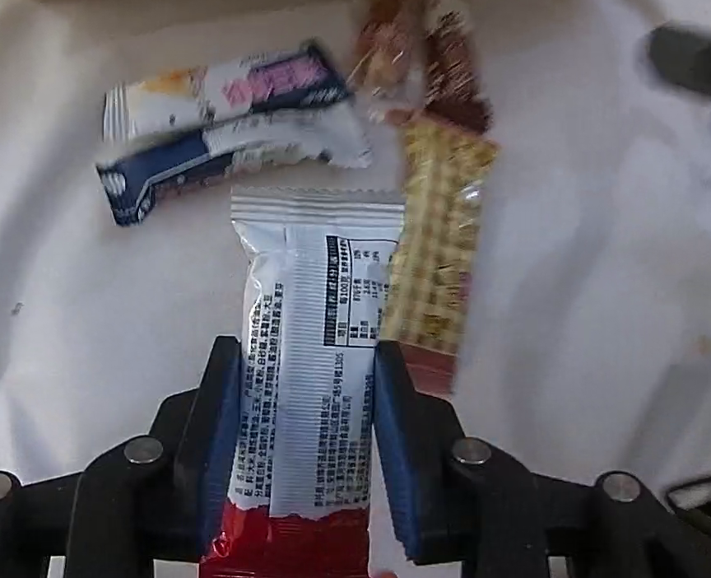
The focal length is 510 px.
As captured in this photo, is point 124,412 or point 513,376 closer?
point 124,412

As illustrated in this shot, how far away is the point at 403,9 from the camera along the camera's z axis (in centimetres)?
18.3

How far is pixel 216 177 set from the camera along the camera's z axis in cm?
16.1

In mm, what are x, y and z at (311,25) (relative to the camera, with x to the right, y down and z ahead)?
(-16, -102, 178)

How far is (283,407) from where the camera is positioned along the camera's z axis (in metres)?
0.112

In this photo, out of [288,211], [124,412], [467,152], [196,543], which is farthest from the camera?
[467,152]

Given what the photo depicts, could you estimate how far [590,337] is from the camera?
195mm

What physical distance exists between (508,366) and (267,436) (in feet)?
0.350

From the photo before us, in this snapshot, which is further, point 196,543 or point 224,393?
point 224,393

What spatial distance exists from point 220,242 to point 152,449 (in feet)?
0.325

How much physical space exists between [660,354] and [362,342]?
15.8cm

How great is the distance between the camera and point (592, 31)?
8.42 inches

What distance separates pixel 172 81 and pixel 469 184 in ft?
0.362

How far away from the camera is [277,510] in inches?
4.30

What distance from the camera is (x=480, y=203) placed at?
0.620 feet

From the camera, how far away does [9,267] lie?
14.6 cm

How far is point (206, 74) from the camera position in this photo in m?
0.153

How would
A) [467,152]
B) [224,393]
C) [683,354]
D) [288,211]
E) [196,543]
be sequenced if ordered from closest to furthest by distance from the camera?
[196,543], [224,393], [288,211], [467,152], [683,354]

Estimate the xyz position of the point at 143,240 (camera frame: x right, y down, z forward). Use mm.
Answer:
(-71, -15, 160)

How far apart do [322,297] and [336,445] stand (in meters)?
0.035

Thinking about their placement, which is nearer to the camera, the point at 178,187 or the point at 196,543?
the point at 196,543

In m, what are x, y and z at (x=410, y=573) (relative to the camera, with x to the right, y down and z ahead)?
(0.021, 0.101, 0.159)

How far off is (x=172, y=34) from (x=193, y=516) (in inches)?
6.57
